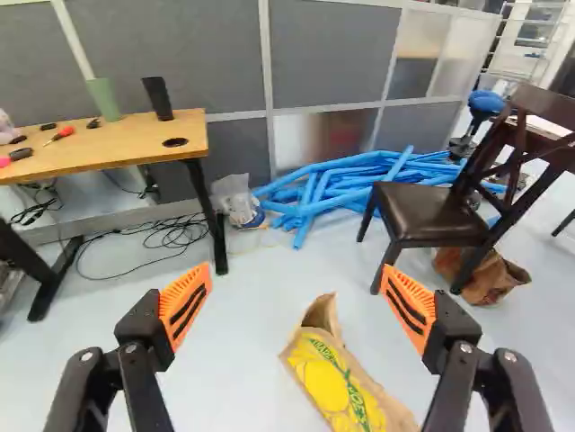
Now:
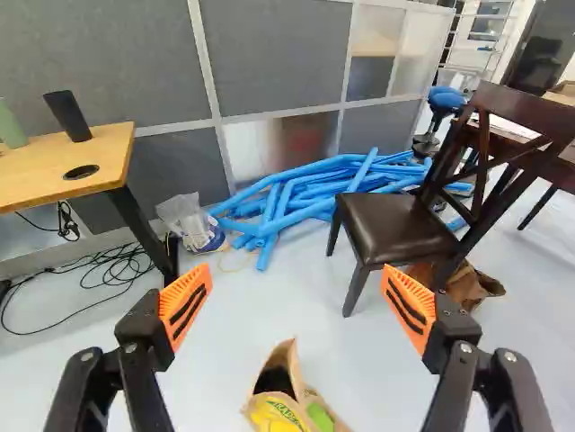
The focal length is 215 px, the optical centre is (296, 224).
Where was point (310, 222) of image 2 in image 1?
[342, 211]
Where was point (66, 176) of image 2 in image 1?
[163, 144]
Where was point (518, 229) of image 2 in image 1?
[552, 234]
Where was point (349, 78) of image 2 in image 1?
[391, 78]
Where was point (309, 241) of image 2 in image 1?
[341, 228]
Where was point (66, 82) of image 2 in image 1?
[154, 70]
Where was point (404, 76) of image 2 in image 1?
[446, 77]
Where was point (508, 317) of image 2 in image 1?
[533, 313]
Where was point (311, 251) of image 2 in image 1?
[342, 236]
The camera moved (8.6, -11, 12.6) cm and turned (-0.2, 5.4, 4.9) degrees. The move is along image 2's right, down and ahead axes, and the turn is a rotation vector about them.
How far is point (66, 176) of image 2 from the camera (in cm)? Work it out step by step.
Same point in image 1: (163, 144)
Lens distortion: too large to triangulate
Estimated depth ≈ 60.6 cm
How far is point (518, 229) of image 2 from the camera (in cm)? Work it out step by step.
Same point in image 1: (552, 234)
Lens distortion: too large to triangulate
Estimated depth ≈ 152.4 cm
